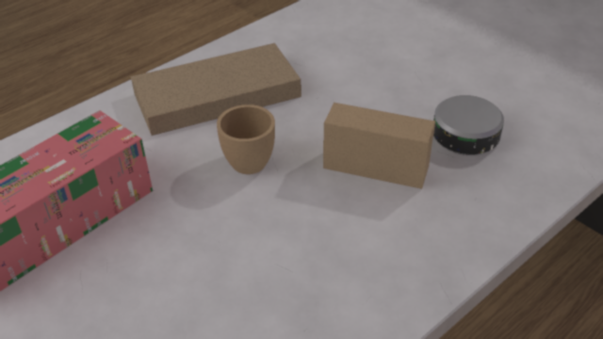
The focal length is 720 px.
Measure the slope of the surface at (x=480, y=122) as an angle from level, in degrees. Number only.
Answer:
0
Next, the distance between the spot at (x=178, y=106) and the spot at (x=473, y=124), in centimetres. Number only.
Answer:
36.8
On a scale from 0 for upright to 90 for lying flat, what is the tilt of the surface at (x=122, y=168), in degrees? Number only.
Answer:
0
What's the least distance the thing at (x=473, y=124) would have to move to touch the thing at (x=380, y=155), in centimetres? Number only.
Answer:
3.7
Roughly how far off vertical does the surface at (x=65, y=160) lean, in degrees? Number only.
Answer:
90
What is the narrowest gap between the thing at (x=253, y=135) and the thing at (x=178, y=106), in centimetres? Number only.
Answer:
6.6
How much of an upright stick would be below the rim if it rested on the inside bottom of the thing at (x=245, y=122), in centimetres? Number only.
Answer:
5.6
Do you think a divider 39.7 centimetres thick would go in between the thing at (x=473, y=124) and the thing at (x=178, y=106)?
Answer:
No
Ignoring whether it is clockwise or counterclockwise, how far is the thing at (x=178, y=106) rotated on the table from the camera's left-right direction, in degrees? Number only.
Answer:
23
